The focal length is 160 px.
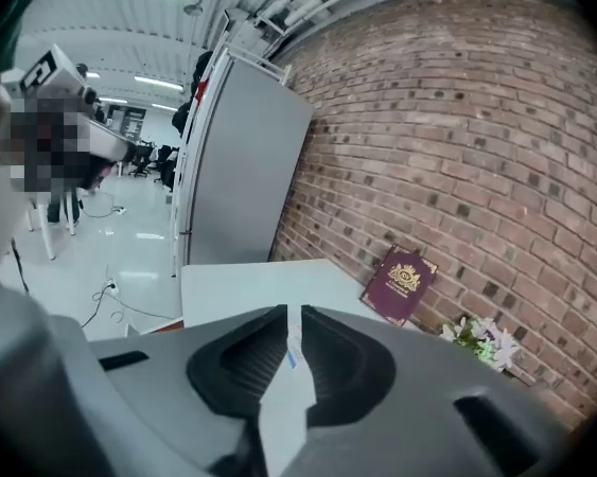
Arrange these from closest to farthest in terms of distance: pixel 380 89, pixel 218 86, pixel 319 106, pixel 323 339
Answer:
pixel 323 339, pixel 218 86, pixel 380 89, pixel 319 106

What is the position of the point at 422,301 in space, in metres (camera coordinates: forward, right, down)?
(0.447, 0.416, 0.217)

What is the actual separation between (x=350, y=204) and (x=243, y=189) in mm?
516

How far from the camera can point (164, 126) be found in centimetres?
356.2

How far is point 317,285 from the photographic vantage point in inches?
21.17

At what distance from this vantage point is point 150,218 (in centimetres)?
185.2

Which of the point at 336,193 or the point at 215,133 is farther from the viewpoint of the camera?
the point at 336,193

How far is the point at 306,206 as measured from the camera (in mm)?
885

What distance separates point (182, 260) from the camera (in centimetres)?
70.1

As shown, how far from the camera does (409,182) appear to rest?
0.484m

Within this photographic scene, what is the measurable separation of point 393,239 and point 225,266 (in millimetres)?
582

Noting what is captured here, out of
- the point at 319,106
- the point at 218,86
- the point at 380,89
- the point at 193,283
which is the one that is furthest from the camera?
the point at 319,106

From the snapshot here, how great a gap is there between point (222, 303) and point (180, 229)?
0.502 metres

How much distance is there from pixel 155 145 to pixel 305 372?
6.742 metres

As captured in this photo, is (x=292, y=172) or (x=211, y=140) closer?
(x=211, y=140)

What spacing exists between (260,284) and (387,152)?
2.193 ft

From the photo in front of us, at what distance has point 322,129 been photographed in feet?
2.587

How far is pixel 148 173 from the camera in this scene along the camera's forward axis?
3801 millimetres

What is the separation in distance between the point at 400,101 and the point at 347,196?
0.480 metres

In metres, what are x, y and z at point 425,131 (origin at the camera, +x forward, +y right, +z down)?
(0.415, 0.462, -0.373)

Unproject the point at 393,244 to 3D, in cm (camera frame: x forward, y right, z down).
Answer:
(49.5, 32.0, 2.3)

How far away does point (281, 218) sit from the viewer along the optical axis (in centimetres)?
106.6

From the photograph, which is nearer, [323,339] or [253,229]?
[323,339]
